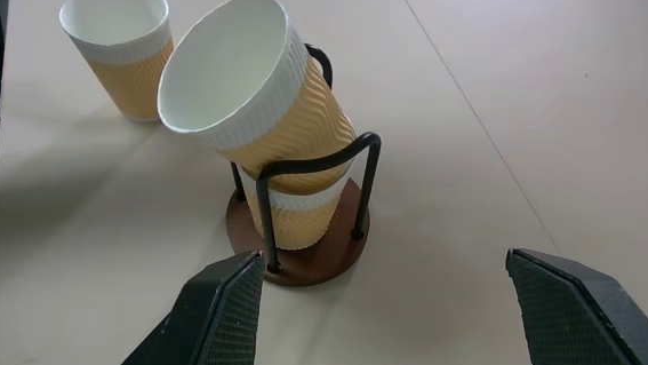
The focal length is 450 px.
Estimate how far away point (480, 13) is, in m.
0.492
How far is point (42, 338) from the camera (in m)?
0.284
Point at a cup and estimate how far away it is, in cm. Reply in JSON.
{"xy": [117, 22], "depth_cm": 34.9}
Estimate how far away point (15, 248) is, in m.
0.313
